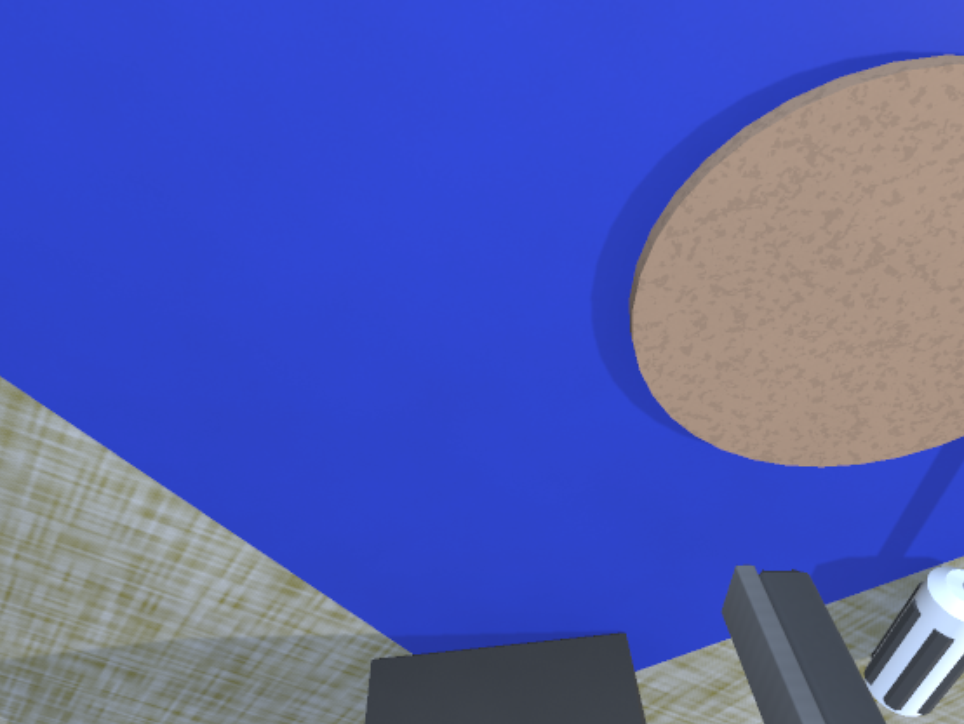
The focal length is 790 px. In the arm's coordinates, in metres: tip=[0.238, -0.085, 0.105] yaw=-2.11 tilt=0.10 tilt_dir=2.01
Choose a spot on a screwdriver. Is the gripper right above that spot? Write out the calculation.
Screwdriver: at (924, 644)
Going straight down, the gripper lands at: (393, 285)
Error right in the picture ≈ 0.131 m
Error up in the picture ≈ -0.094 m
Picture right, in the arm's axes = (cos(yaw), sin(yaw)) = (cos(-2.11), sin(-2.11)) = (-0.513, -0.858)
Picture up, in the arm's axes = (-sin(yaw), cos(yaw)) = (0.858, -0.513)
Move = error right × picture right + error up × picture up = 0.131 × (-0.513, -0.858) + (-0.094) × (0.858, -0.513) = (-0.148, -0.064) m
New position = tip + move = (0.238, -0.085) + (-0.148, -0.064) = (0.090, -0.149) m
Length of the move = √((-0.148)² + (-0.064)²) = 0.161 m
Lined up (within 0.02 m)? 0.161 ≥ 0.02, so no
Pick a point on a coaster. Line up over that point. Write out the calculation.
Coaster: at (822, 275)
Going straight down, the gripper lands at: (393, 285)
Error right in the picture ≈ 0.079 m
Error up in the picture ≈ 0.008 m
Picture right, in the arm's axes = (cos(yaw), sin(yaw)) = (cos(-2.11), sin(-2.11)) = (-0.513, -0.858)
Picture up, in the arm's axes = (-sin(yaw), cos(yaw)) = (0.858, -0.513)
Move = error right × picture right + error up × picture up = 0.079 × (-0.513, -0.858) + 0.008 × (0.858, -0.513) = (-0.034, -0.072) m
New position = tip + move = (0.238, -0.085) + (-0.034, -0.072) = (0.204, -0.157) m
Length of the move = √((-0.034)² + (-0.072)²) = 0.080 m
Already lined up (within 0.02 m)? 0.080 ≥ 0.02, so no
